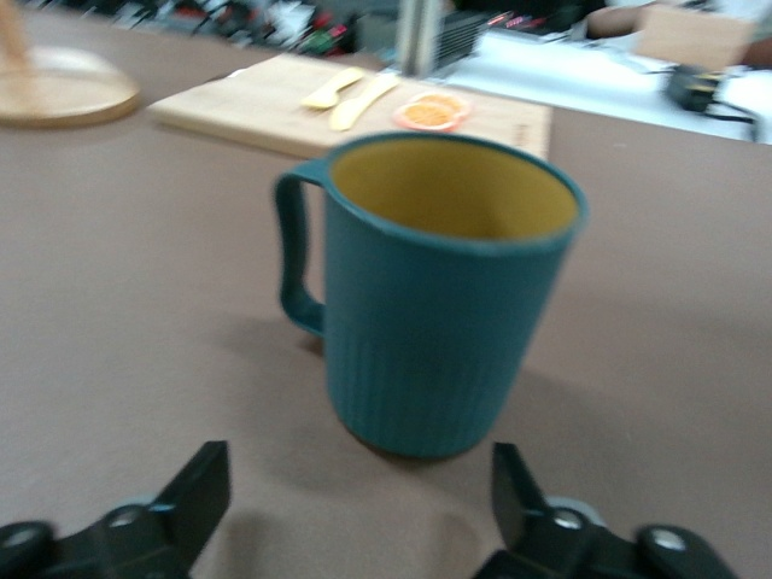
What's the left-right, up-down, front-back correction to get the jaws on the cup @ <451, 229>?
0.034 metres to the right, 0.086 metres up and 0.025 metres forward, gripper frame.

What's the left-right, up-down, front-back correction to get the jaws on the bamboo cutting board @ <250, 107>?
0.113 metres to the left, 0.204 metres up and 0.263 metres forward, gripper frame.

